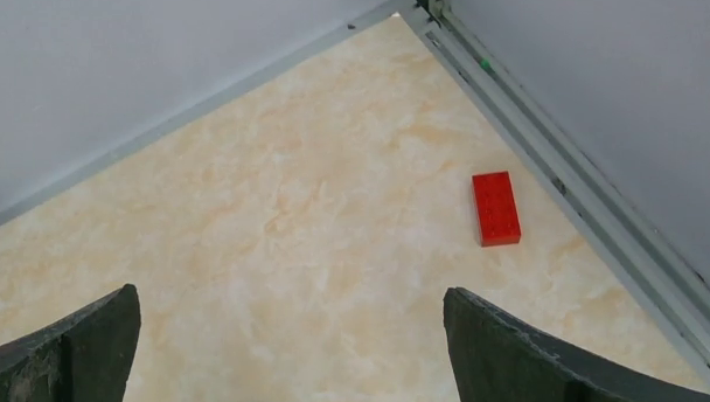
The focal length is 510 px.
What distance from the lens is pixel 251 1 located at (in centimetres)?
54.6

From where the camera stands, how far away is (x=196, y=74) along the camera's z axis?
581mm

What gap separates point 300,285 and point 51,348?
1.258 feet

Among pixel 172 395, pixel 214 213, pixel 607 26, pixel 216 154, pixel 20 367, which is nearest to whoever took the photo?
pixel 20 367

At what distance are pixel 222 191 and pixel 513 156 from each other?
0.296 metres

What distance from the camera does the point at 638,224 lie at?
0.452m

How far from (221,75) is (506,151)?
1.100ft

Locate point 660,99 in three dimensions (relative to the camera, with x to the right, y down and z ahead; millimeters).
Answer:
(221, -73, 394)

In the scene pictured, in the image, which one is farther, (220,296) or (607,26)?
(220,296)

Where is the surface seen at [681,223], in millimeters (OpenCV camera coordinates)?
(262, 19, 433)

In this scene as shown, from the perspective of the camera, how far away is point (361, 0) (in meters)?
0.622

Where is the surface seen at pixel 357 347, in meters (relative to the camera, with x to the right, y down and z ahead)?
(0.002, 0.127, 0.435)

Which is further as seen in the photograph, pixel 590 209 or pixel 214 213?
pixel 214 213

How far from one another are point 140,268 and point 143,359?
9.7 centimetres

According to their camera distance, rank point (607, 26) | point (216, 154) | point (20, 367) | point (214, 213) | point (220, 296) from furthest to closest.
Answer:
point (216, 154), point (214, 213), point (220, 296), point (607, 26), point (20, 367)

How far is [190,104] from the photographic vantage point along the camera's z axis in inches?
23.81

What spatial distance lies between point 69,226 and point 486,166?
458 mm

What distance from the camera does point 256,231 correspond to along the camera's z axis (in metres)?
0.505

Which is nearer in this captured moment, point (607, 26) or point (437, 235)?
point (607, 26)

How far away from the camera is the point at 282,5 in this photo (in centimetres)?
57.0

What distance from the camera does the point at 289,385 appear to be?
0.429 meters

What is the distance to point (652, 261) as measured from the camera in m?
0.436
